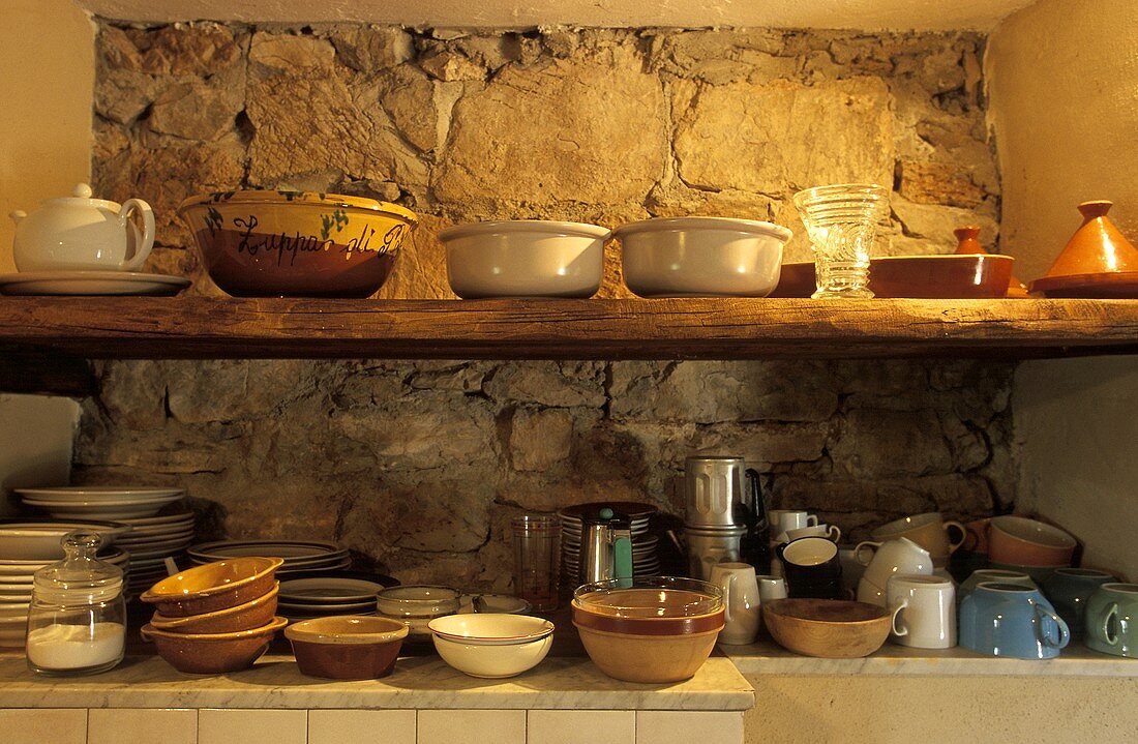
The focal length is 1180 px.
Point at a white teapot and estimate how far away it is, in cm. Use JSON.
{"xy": [83, 235], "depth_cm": 159.4}
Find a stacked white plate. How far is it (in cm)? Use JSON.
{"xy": [100, 501], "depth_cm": 183.2}
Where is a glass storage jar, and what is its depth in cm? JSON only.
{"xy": [77, 613], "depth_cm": 157.5}
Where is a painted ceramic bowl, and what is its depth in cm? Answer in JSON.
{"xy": [296, 241], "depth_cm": 161.2}
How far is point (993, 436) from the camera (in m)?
2.052
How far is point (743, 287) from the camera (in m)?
1.616
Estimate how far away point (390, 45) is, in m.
2.039
